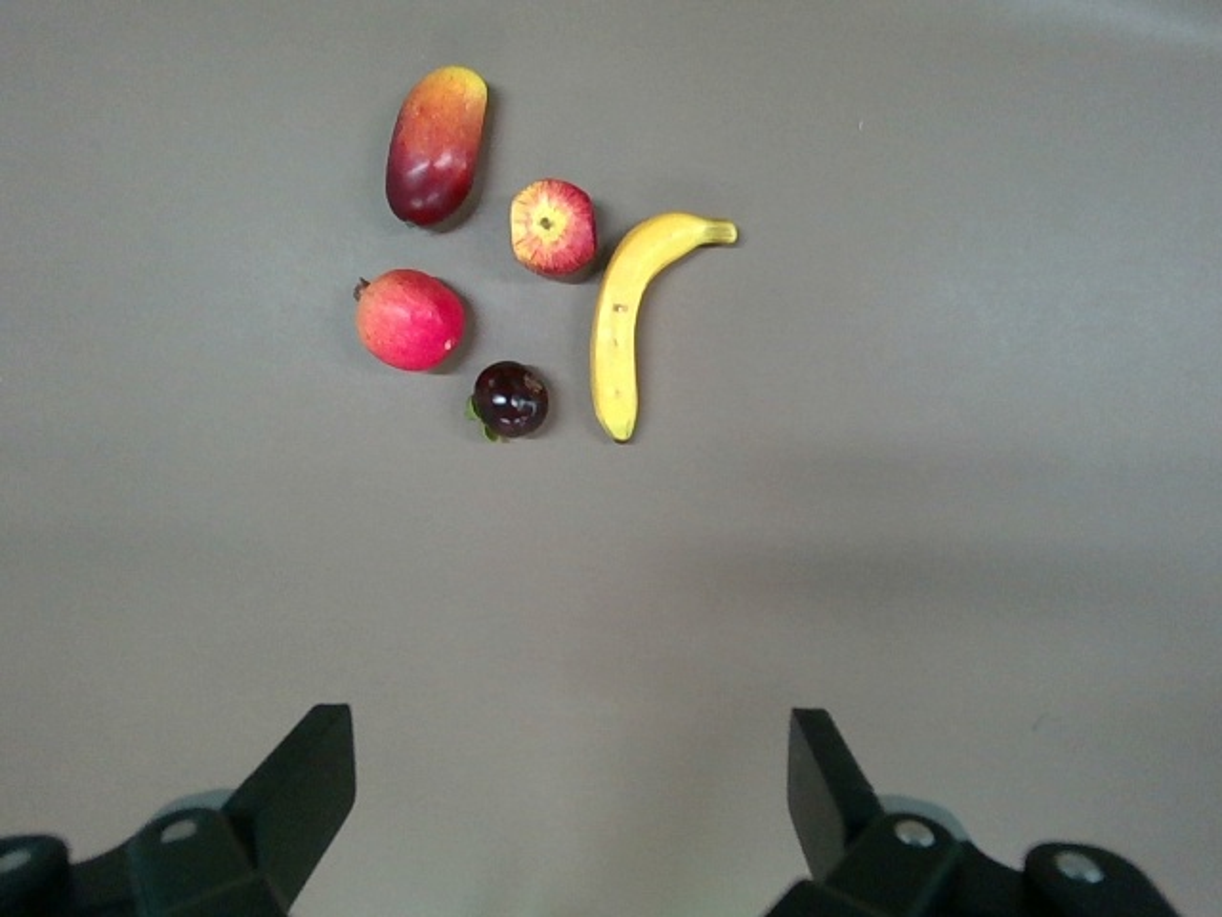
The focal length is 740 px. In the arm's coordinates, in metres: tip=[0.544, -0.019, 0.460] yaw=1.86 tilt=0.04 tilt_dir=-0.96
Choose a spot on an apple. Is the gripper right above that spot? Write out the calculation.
Apple: at (554, 228)
Going straight down, the gripper lands at: (626, 484)
Gap right in the picture ~ -0.047 m
Gap up in the picture ~ 0.199 m
Picture right, in the arm's axes = (cos(yaw), sin(yaw)) = (cos(1.86), sin(1.86)) = (-0.285, 0.958)
Picture up, in the arm's axes = (-sin(yaw), cos(yaw)) = (-0.958, -0.285)
Move = gap right * picture right + gap up * picture up = -0.047 * (-0.285, 0.958) + 0.199 * (-0.958, -0.285) = (-0.177, -0.102) m
New position = tip + move = (0.544, -0.019) + (-0.177, -0.102) = (0.367, -0.121) m
Length of the move = sqrt((-0.177)**2 + (-0.102)**2) = 0.204 m
Lined up (within 0.02 m)? 0.204 >= 0.02, so no
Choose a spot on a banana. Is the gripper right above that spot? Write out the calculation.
Banana: at (621, 327)
Going straight down, the gripper lands at: (626, 484)
Gap right in the picture ~ 0.000 m
Gap up in the picture ~ 0.128 m
Picture right, in the arm's axes = (cos(yaw), sin(yaw)) = (cos(1.86), sin(1.86)) = (-0.285, 0.958)
Picture up, in the arm's axes = (-sin(yaw), cos(yaw)) = (-0.958, -0.285)
Move = gap right * picture right + gap up * picture up = 0.000 * (-0.285, 0.958) + 0.128 * (-0.958, -0.285) = (-0.123, -0.036) m
New position = tip + move = (0.544, -0.019) + (-0.123, -0.036) = (0.421, -0.055) m
Length of the move = sqrt((-0.123)**2 + (-0.036)**2) = 0.128 m
Lined up (within 0.02 m)? 0.128 >= 0.02, so no
